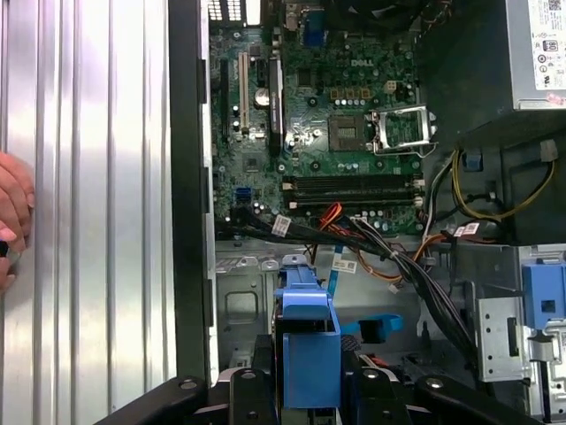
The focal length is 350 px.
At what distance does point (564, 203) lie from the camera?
338mm

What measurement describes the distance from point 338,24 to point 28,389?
521mm

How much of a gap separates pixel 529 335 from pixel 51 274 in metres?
0.46

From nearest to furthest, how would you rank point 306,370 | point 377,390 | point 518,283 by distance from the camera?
point 377,390 → point 306,370 → point 518,283

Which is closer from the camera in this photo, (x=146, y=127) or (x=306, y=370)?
(x=306, y=370)

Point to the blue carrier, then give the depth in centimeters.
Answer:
(306,349), 12.7 centimeters

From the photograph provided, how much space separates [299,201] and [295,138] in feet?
0.24

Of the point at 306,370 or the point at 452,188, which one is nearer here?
the point at 306,370

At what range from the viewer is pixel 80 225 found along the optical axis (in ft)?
1.30

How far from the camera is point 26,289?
389 mm

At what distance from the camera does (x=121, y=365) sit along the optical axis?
390 millimetres

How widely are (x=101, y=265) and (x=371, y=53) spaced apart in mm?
398

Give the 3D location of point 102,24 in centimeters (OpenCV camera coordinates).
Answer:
(-21.1, -22.7, 41.0)

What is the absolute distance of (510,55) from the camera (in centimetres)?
27.6

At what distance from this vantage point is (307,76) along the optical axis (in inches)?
15.98

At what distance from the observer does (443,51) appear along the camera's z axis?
1.213 feet

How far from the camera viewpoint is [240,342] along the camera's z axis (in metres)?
0.40

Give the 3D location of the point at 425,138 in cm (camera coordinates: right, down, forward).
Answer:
(16.1, -8.6, 38.8)
